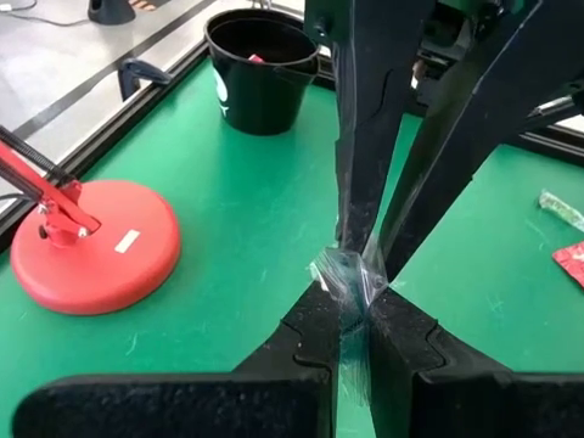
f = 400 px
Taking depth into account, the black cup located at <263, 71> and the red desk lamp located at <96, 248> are 266 mm apart.
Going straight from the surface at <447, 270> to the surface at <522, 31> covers 380 mm.
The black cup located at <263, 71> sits 465 mm from the camera.
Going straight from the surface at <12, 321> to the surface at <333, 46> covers 367 mm.
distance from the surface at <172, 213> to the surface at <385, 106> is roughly 351 mm
